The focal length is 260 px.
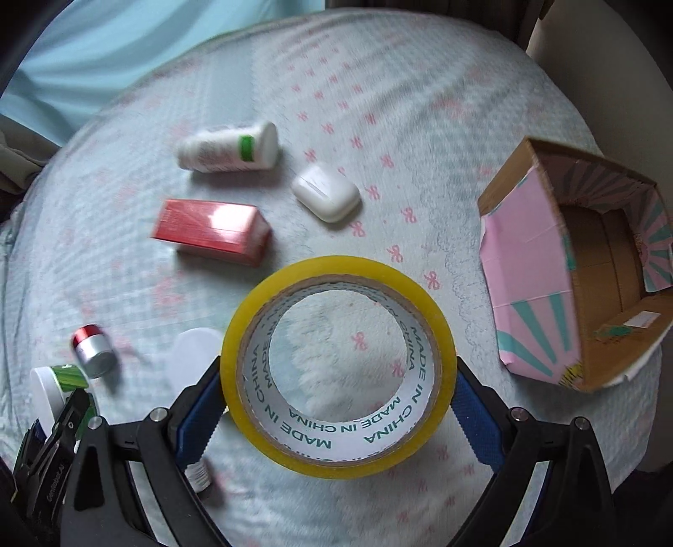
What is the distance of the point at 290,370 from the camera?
19.8cm

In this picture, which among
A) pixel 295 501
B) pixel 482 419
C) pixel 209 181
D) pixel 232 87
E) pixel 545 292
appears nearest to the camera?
pixel 482 419

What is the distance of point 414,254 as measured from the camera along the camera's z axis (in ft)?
0.68

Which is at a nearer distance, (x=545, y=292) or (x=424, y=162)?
(x=545, y=292)

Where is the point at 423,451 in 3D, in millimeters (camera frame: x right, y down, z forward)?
(73, 141, 180)

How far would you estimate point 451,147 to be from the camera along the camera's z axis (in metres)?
0.22

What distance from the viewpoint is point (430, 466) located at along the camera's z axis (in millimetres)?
177

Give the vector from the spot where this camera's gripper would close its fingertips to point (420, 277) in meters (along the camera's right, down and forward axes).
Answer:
(0.066, -0.042, 0.075)

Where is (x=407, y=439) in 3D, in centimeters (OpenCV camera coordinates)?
(2.9, 6.4, 9.2)

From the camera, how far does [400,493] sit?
0.570ft

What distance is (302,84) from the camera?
0.25m

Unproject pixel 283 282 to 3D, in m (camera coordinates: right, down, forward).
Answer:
(-0.019, -0.001, 0.092)

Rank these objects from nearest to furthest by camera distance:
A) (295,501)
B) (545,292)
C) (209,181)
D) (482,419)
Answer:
(482,419)
(545,292)
(295,501)
(209,181)

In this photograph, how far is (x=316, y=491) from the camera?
17.9 centimetres

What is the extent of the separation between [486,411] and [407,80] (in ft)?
1.14

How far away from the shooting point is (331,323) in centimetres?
20.2

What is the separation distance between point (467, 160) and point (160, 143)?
36.8cm

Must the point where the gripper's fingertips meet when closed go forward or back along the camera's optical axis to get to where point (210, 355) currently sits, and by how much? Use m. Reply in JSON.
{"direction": "forward", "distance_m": 0.037}

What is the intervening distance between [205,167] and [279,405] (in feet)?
0.70

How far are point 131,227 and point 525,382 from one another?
1.452 ft

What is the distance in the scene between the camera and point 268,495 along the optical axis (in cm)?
17.8

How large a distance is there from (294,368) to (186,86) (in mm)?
431

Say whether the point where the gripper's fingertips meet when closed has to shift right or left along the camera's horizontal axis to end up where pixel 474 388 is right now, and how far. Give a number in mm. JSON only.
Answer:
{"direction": "right", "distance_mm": 50}

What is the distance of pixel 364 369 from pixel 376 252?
0.09 metres

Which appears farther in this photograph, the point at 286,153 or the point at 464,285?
the point at 286,153

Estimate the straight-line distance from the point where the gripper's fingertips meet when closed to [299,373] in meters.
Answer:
0.08
